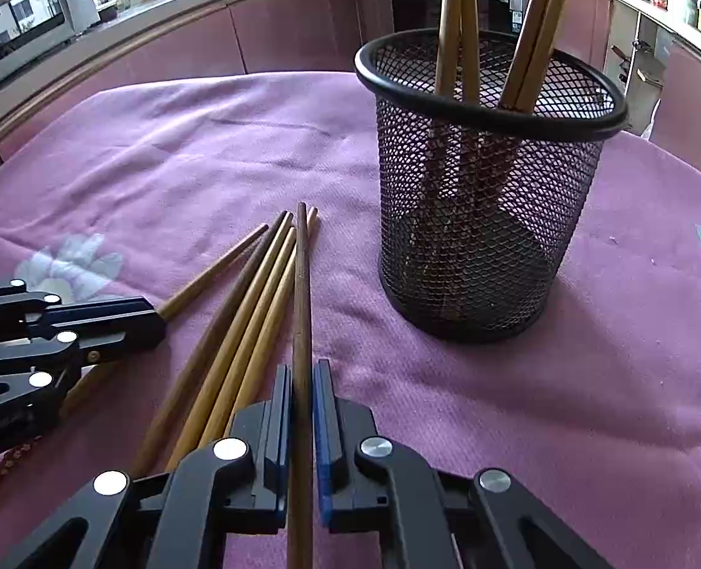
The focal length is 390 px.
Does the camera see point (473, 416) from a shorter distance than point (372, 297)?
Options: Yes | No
Yes
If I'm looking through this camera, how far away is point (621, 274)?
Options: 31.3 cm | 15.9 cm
15.9 cm
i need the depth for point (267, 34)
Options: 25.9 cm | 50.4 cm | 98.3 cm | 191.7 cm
98.3 cm
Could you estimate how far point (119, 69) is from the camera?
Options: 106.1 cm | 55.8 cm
55.8 cm
